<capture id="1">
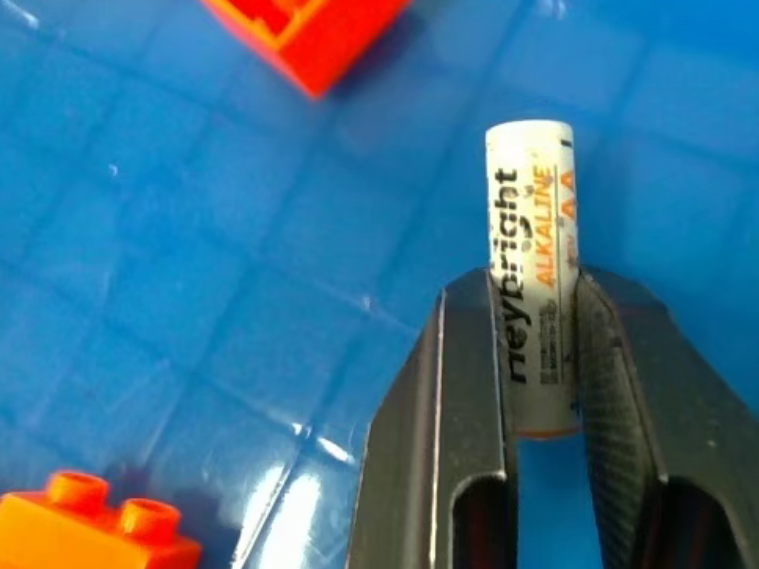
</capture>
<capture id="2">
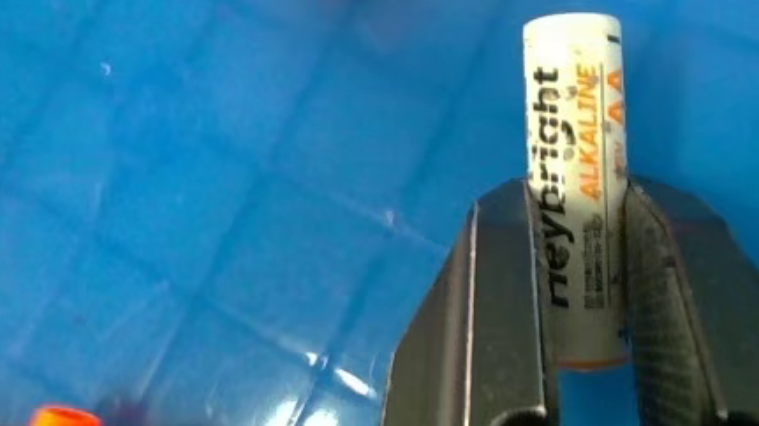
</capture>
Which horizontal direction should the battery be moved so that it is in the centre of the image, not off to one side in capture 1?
left
